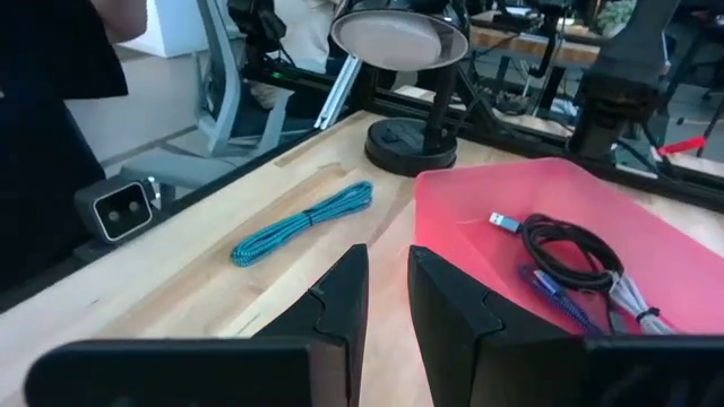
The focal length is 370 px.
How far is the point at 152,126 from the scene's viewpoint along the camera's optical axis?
7.073 ft

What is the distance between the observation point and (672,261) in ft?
0.993

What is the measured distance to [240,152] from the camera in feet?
4.669

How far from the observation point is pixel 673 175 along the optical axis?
0.473m

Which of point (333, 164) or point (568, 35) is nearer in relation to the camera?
point (333, 164)

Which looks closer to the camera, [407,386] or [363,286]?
[363,286]

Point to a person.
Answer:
[57,68]

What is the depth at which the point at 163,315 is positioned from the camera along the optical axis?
27.4 centimetres

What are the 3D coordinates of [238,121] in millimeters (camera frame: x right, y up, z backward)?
(-454, 305, -1388)

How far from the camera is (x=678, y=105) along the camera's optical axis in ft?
9.931

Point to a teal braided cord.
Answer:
(302,222)

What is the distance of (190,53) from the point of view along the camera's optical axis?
3.214m

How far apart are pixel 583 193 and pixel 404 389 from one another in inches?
10.77

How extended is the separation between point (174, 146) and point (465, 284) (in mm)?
2219

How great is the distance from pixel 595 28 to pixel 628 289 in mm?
1443

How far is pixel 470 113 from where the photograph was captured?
561mm

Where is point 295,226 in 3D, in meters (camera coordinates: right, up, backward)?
(-0.060, -0.023, -0.353)

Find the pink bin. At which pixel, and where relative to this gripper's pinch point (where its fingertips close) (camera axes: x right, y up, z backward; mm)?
(532, 215), offset (168, 5, -270)

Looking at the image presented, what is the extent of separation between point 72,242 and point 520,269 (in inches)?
16.14

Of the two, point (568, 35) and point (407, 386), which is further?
point (568, 35)

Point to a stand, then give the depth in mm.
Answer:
(413, 138), 500 mm
